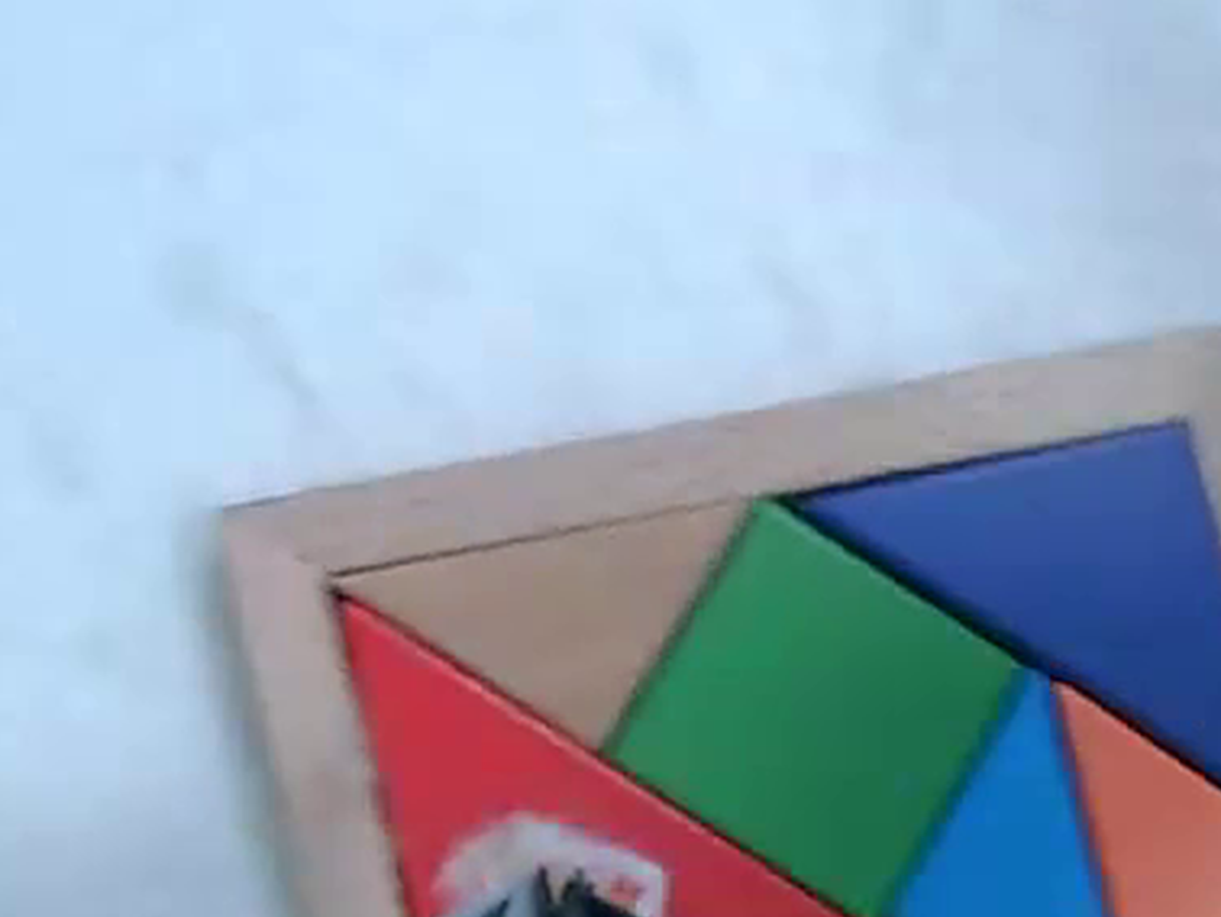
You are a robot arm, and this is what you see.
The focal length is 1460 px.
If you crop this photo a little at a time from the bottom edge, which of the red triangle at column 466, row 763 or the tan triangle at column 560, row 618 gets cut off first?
the red triangle

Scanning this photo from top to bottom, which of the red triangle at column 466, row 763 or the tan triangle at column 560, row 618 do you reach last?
the red triangle

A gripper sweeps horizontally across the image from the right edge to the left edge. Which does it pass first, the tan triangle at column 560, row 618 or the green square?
the green square

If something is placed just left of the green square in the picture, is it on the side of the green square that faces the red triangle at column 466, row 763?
yes

